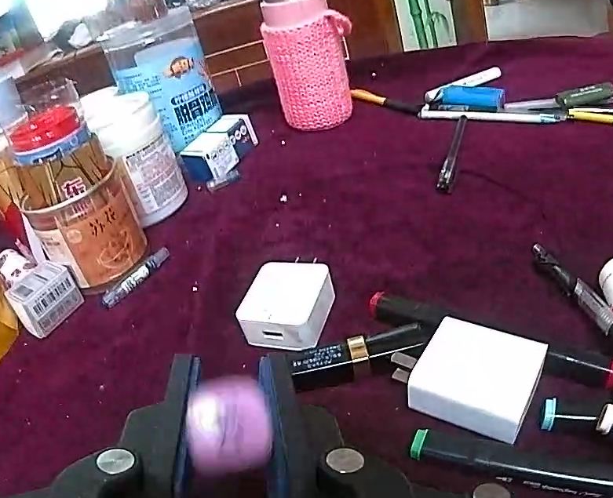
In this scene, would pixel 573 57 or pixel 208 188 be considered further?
pixel 573 57

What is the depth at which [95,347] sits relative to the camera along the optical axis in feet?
0.984

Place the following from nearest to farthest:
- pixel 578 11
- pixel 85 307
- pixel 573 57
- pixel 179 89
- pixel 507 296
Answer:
pixel 507 296, pixel 85 307, pixel 179 89, pixel 573 57, pixel 578 11

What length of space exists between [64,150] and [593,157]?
1.383 ft

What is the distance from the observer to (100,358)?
29.0 cm

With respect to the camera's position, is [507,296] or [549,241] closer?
[507,296]

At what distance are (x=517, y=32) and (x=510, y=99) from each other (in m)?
3.380

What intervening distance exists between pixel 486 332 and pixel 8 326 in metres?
0.323

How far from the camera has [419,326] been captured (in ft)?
0.805

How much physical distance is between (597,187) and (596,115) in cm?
12.6

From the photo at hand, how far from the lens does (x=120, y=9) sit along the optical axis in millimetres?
391

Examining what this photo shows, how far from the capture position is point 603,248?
0.278 metres

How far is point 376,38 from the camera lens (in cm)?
116.3

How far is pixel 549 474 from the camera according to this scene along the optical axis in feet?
0.540

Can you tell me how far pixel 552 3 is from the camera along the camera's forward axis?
377.1 centimetres

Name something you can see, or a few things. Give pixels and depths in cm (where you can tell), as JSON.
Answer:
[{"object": "maroon tablecloth", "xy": [111, 354], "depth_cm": 29.1}, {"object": "small pale purple block", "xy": [232, 429]}, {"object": "pink-sleeved bottle", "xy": [307, 72], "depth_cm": 46.3}]

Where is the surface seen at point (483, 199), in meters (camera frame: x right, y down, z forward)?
(0.135, -0.036, 0.350)

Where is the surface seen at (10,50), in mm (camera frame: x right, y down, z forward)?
(-782, -547, 1053)
